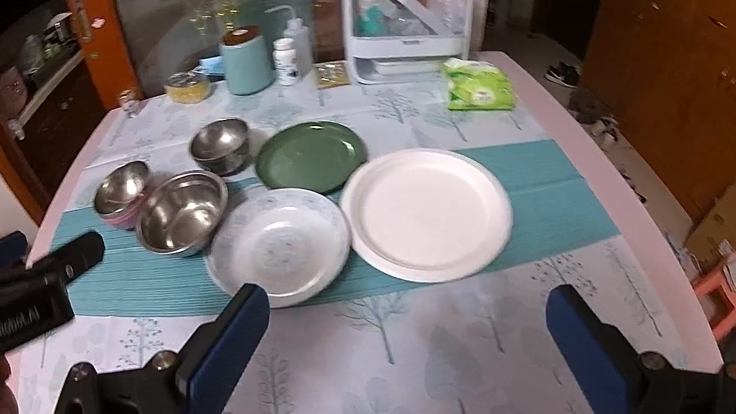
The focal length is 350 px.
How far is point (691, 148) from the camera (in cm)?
133.7
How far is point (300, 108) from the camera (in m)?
0.645
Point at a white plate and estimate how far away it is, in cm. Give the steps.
Position in the image: (426, 214)
Edge pixels: (351, 237), (507, 192)
Span in pixels = sqrt((507 - 351)^2 + (237 - 192)^2) = 162 px
Real span ≈ 22.1 cm
Depth = focal length * real span / span in pixels = 350 * 22.1 / 162 = 47.7 cm
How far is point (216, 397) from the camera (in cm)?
7.0
